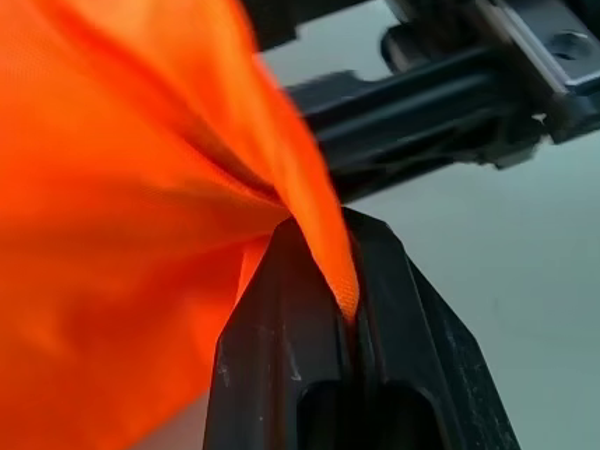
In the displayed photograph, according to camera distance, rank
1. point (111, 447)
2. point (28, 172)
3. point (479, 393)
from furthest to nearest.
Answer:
point (111, 447) → point (28, 172) → point (479, 393)

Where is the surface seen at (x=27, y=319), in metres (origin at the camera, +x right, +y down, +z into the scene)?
(-0.051, 0.018, 0.101)

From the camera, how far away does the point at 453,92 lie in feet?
0.313

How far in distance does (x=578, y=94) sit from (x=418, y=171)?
0.033 metres

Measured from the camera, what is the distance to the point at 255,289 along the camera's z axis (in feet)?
0.232

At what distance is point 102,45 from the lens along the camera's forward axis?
79mm

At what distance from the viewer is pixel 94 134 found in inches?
3.23

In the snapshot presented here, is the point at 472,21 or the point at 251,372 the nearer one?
the point at 251,372

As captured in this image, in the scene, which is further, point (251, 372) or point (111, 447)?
point (111, 447)

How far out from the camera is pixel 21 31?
8.0 cm

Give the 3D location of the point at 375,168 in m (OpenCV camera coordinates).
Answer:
(0.013, -0.010, 0.100)

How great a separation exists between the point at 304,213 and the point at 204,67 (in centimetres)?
2.6

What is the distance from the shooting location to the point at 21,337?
10.3 centimetres

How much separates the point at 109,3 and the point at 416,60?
0.212 feet

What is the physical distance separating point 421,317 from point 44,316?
2.79 inches

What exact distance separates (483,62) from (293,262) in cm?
5.1

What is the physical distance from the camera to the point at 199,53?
0.255 ft

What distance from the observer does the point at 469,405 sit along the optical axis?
6.0 centimetres

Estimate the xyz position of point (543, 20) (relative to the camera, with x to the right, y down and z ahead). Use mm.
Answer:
(39, -33, 88)

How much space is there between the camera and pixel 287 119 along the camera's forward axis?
0.244 feet

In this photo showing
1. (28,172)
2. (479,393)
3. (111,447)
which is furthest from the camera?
(111,447)

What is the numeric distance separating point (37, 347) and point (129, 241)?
3.3cm

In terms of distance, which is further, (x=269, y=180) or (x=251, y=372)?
(x=269, y=180)
